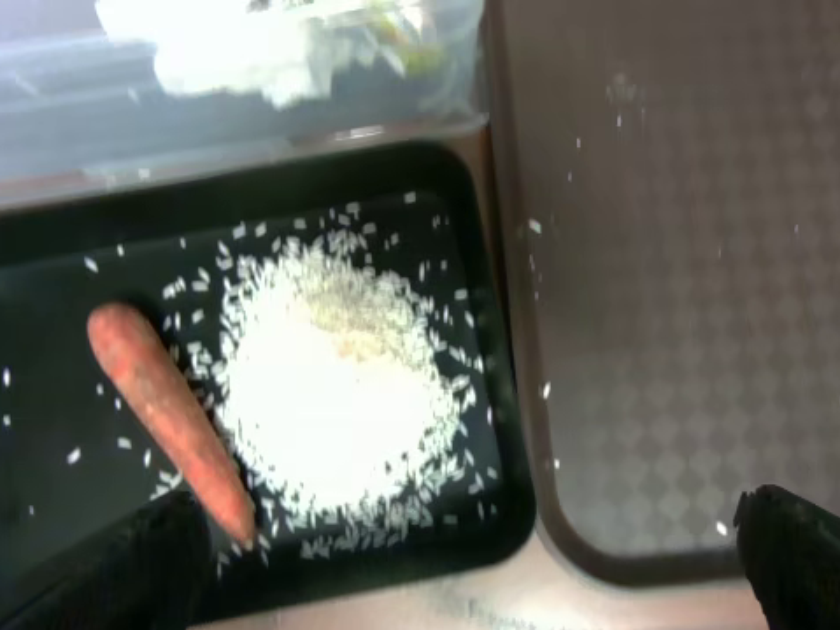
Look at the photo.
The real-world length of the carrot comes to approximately 13 centimeters.
